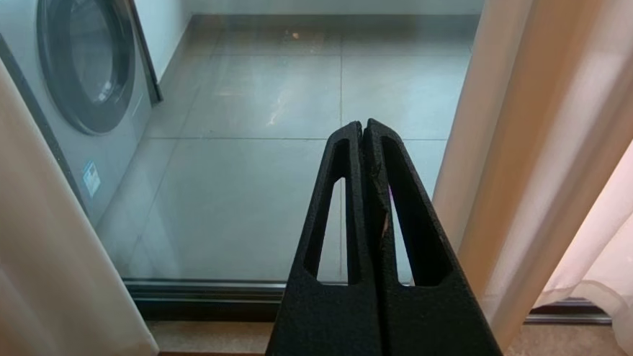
Of the point at 598,210 and the washing machine @ 70,39, the camera is farther from the washing machine @ 70,39.
Of the point at 405,57 and the point at 297,141, the camera is farther from the point at 405,57.
Of the point at 587,19 and the point at 60,7, the camera is farther from the point at 60,7.
Of the point at 147,342 and the point at 319,83, the camera is farther from the point at 319,83.
